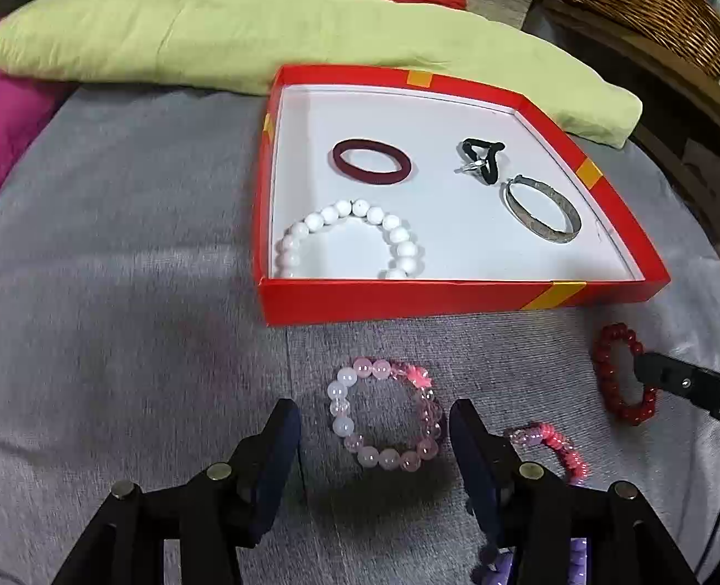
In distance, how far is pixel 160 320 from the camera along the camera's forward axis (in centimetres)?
13.7

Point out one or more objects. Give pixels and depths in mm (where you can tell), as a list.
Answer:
- yellow-green cushion (207, 36)
- white bead bracelet (350, 242)
- wicker basket (648, 3)
- silver bangle (542, 209)
- red box (461, 295): 139 mm
- dark red ring (371, 161)

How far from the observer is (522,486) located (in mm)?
65

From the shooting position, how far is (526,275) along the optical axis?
0.17m

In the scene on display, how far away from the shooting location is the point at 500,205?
207 mm

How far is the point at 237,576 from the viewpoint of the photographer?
0.04 meters

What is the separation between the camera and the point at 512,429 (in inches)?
4.96

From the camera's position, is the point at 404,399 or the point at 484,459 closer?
the point at 484,459

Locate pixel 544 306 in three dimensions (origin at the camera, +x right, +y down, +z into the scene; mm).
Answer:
(98, 6, 160)

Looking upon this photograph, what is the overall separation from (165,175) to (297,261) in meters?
0.13

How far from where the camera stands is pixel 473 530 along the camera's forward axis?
0.330 feet

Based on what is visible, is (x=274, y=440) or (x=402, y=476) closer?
(x=274, y=440)

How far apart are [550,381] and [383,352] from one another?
83 millimetres

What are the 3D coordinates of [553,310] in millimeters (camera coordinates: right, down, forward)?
(107, 8, 166)

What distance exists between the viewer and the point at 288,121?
240mm

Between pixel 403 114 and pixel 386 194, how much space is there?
0.416ft

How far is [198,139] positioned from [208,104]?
7.0 centimetres

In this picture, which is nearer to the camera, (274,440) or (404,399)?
(274,440)
